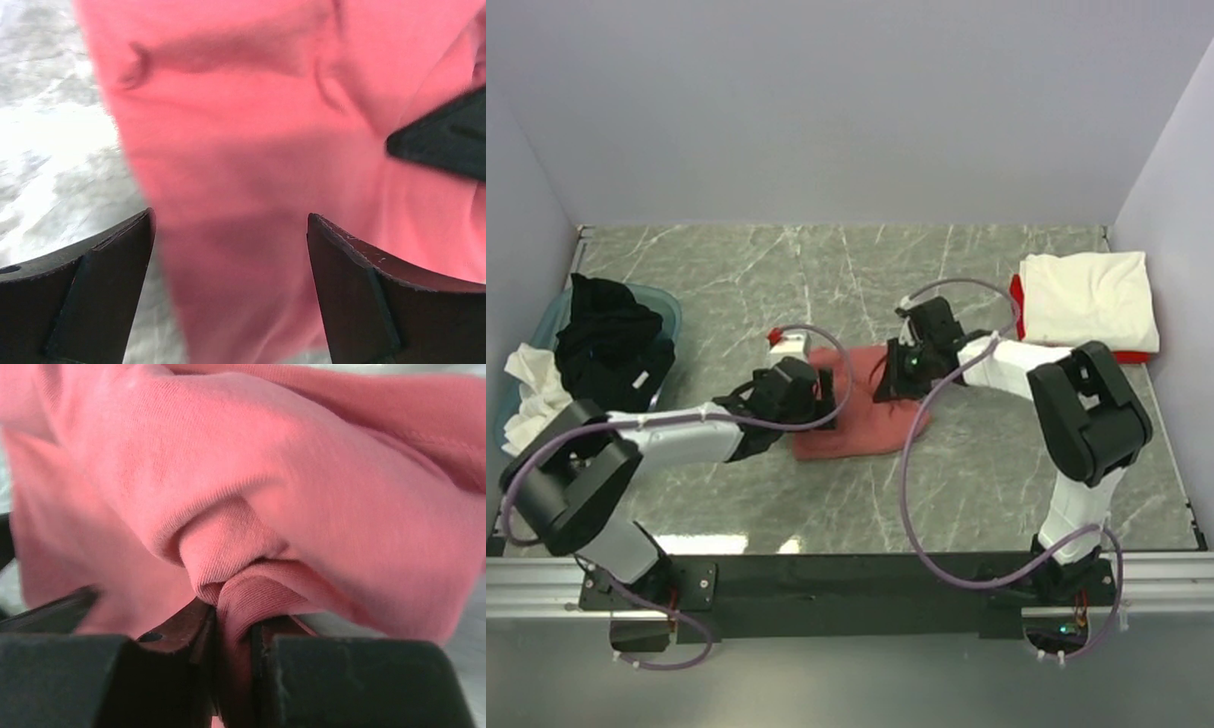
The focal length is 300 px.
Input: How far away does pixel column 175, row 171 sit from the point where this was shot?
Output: 153 mm
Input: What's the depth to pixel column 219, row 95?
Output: 151 mm
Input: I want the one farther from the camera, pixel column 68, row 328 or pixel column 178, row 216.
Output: Pixel column 178, row 216
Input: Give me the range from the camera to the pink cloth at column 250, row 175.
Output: 155 mm
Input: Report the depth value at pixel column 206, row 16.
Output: 144 mm
